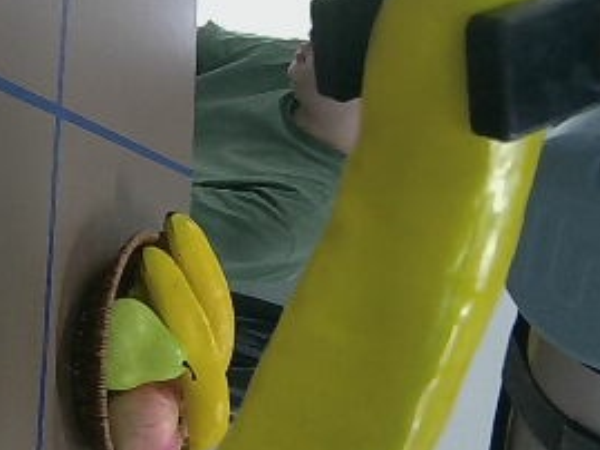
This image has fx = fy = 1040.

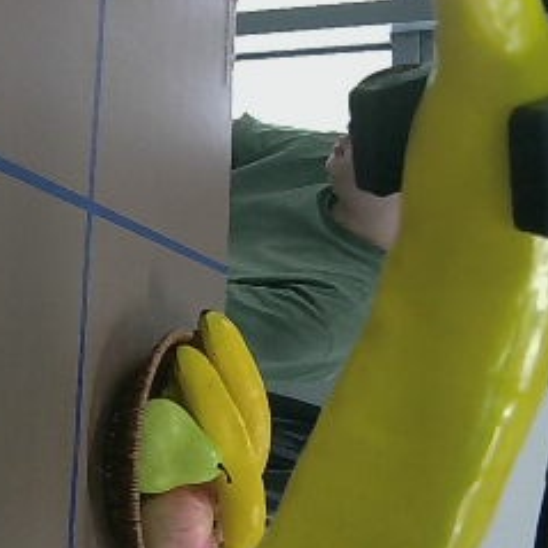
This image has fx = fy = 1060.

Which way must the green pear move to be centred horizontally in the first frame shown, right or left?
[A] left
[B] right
[B] right
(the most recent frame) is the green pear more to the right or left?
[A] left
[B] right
[A] left
